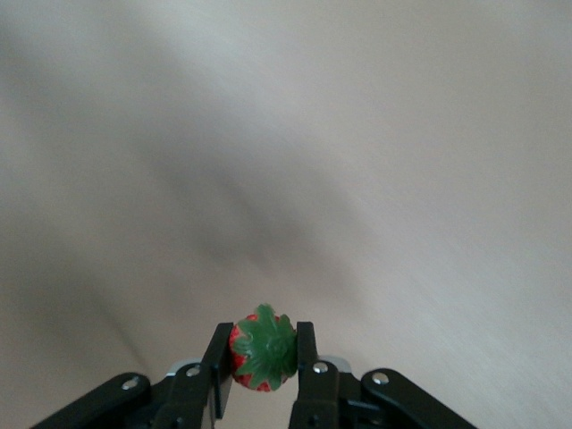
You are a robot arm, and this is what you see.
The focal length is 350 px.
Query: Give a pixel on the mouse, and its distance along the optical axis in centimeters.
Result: not in this picture
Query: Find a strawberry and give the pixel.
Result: (x=264, y=349)
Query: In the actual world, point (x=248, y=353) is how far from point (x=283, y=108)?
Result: about 17.8cm
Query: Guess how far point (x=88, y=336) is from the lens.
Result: about 26.8cm
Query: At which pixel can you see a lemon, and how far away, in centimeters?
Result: no lemon visible
